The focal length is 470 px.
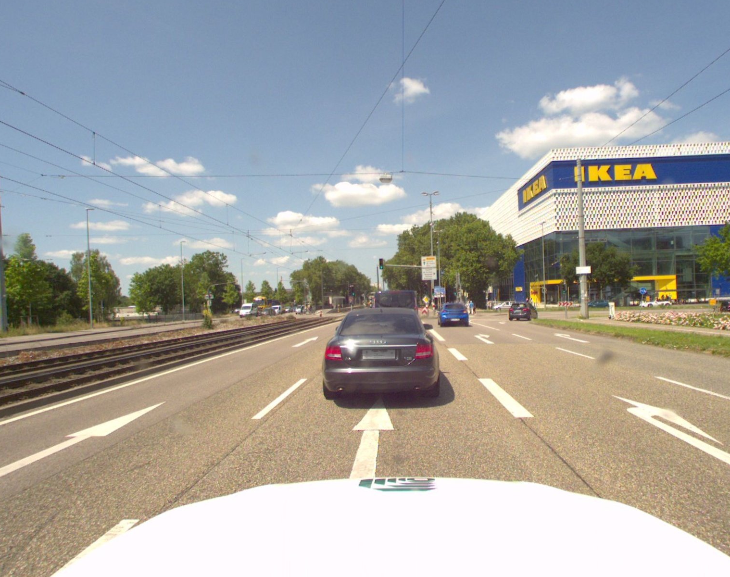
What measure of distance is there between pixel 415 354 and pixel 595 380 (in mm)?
4022

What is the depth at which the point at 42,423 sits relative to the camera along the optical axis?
646cm

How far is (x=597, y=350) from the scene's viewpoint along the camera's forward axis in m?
13.5

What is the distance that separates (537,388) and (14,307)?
86363 millimetres

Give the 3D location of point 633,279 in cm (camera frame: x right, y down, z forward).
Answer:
(4593, -156, 7713)

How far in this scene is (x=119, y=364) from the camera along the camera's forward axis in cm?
1456

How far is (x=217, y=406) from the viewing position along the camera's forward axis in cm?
710

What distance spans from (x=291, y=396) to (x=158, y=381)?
3.74 metres

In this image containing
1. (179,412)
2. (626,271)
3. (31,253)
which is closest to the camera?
(179,412)

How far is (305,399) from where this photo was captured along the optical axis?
7425 millimetres

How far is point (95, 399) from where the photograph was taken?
803 centimetres

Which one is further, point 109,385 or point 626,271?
point 626,271

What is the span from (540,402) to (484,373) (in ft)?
9.00

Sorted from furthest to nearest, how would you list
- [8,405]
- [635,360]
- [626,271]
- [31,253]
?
[626,271] > [31,253] > [635,360] > [8,405]

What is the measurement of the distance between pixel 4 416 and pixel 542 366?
9763mm

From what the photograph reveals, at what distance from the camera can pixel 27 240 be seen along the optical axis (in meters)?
40.5

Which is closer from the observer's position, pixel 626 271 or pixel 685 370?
pixel 685 370

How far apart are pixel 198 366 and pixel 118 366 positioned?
152 inches

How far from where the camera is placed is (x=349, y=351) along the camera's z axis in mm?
6635

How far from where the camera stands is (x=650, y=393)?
279 inches

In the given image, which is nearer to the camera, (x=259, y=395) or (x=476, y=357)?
(x=259, y=395)

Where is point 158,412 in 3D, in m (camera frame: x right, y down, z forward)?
(-2.99, 1.79, 6.95)

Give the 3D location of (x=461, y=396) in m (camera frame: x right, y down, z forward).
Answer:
(1.53, 1.67, 7.17)
